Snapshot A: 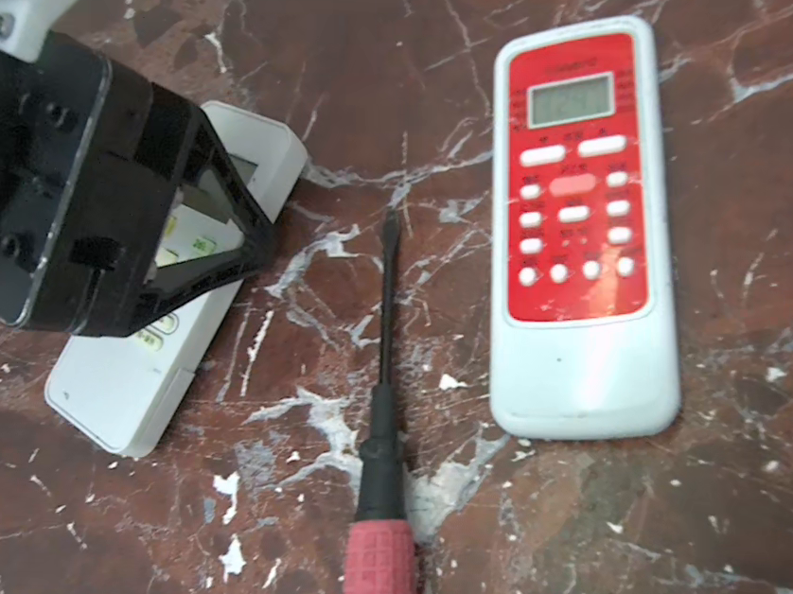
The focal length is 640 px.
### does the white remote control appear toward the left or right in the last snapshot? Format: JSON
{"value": "right"}

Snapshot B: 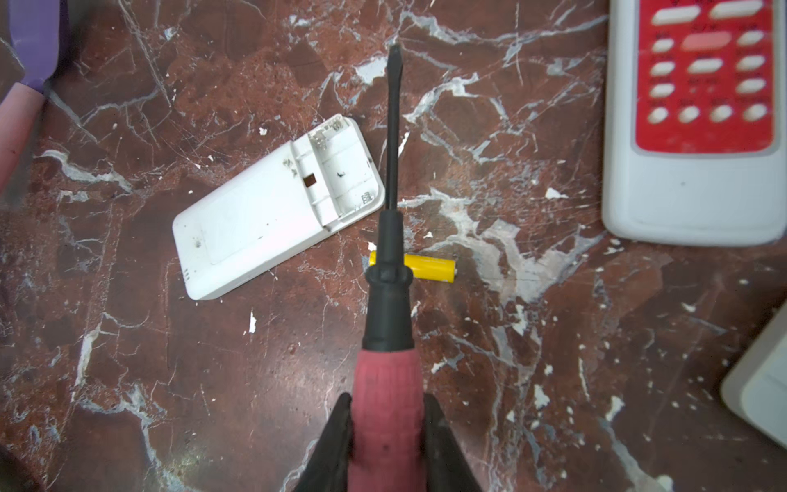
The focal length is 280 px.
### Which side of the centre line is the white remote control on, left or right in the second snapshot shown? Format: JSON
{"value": "left"}

